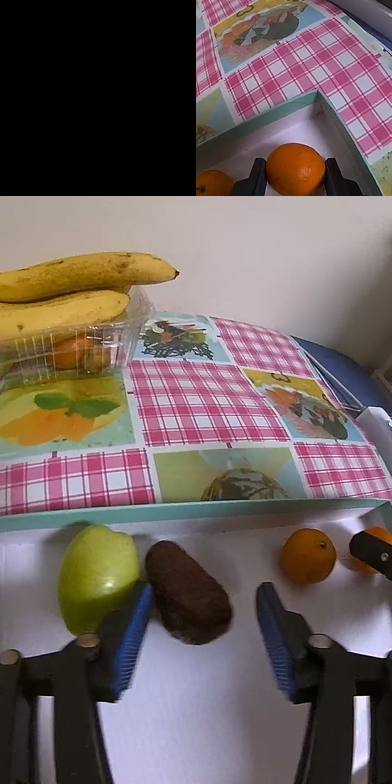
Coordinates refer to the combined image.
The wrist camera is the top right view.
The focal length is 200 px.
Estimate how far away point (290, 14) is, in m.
0.198
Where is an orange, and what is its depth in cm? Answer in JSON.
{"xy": [296, 171], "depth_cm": 10.2}
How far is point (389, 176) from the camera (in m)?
0.119
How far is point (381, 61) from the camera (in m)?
0.149
